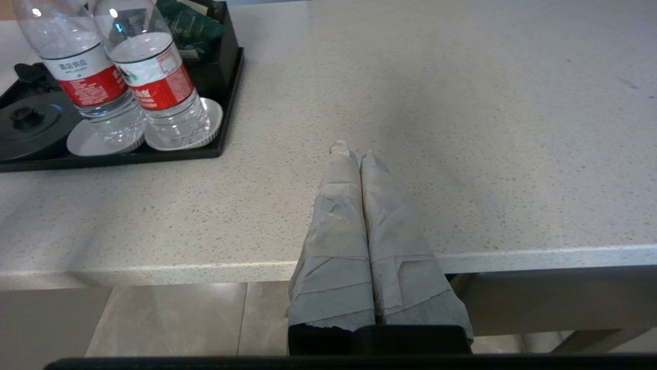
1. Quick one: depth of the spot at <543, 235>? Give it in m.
About 0.284 m.
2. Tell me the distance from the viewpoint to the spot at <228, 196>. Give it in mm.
About 323 mm.
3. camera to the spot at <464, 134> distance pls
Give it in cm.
About 36.3 cm.
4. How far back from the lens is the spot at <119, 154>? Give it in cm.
About 36.3 cm.
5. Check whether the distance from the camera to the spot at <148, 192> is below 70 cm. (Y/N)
Y.
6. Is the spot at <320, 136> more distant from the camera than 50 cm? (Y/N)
N.
